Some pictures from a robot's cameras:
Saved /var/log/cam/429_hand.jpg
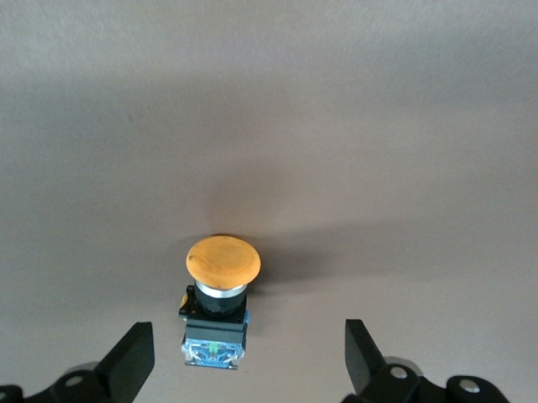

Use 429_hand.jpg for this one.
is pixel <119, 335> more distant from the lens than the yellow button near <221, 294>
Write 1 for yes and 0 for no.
1
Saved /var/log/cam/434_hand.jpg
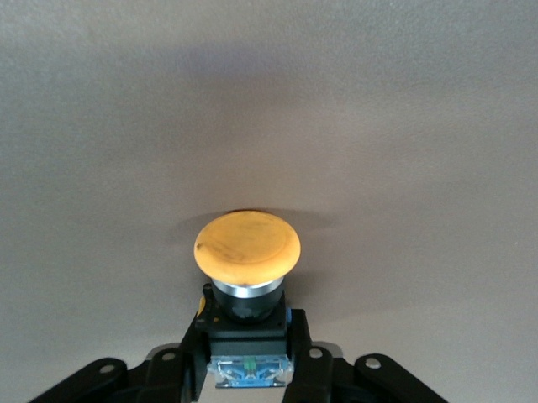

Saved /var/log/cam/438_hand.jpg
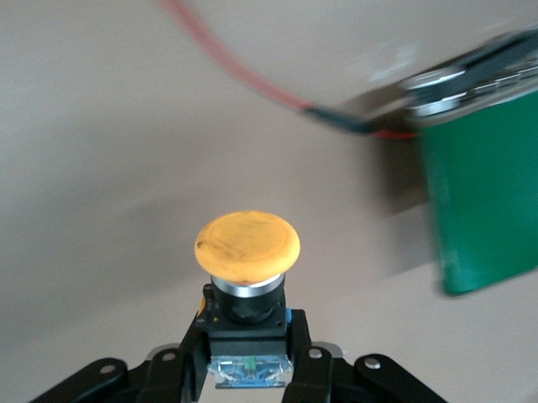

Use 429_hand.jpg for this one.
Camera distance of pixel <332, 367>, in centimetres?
23.8
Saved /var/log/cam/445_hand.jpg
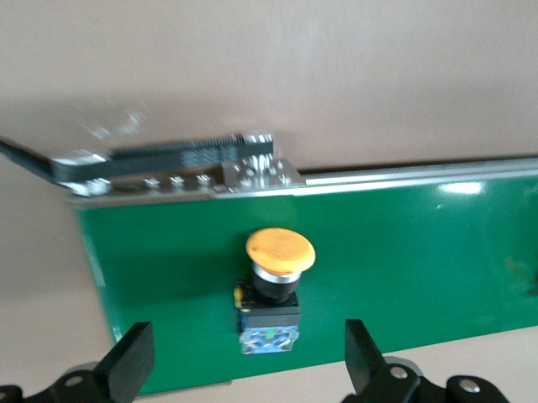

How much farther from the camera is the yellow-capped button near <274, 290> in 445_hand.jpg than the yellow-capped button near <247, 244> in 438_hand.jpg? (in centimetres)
8.0
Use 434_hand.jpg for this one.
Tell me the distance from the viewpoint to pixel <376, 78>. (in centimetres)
11.2
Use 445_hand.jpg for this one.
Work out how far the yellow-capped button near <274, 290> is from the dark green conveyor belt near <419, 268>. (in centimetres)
11.5
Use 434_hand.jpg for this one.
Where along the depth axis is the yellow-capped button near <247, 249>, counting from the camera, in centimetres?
11.6
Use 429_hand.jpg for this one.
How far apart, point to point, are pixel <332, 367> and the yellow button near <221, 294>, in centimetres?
12.2
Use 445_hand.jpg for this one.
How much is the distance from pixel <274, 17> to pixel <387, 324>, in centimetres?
23.9
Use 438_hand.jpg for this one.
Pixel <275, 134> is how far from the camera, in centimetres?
25.8
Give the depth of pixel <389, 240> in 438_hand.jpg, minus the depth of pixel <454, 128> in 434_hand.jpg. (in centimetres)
19.4
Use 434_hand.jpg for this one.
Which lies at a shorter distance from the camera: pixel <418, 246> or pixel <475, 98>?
pixel <475, 98>
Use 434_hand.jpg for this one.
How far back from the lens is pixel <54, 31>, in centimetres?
9.9
